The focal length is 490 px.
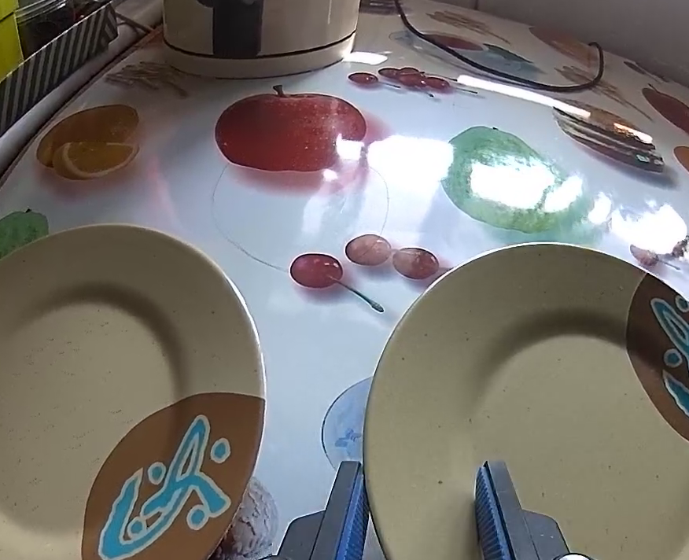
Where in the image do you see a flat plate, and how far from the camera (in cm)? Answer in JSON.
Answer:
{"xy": [52, 407], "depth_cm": 14.1}

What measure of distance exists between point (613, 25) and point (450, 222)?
430 mm

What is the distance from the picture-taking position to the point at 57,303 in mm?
165

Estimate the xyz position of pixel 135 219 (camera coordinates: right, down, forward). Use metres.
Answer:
(-0.096, -0.030, 0.206)

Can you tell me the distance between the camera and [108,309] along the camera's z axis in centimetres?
16.5

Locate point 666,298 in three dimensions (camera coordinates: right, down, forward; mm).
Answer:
(114, 3, 145)

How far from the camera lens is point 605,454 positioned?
123mm

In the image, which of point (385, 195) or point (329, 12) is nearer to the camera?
point (385, 195)

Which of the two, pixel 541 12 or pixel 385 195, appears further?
pixel 541 12

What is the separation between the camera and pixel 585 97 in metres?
0.343

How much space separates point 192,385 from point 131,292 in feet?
0.155

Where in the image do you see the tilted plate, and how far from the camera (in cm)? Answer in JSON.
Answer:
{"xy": [546, 422], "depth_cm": 12.8}

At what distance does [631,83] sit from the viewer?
15.42 inches

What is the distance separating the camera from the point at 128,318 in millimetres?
163

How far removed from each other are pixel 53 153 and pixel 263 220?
0.145 metres

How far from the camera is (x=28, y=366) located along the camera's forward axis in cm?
14.9

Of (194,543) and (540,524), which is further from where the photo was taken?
(194,543)

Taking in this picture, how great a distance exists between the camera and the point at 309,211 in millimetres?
216

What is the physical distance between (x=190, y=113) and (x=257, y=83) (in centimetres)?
5.0
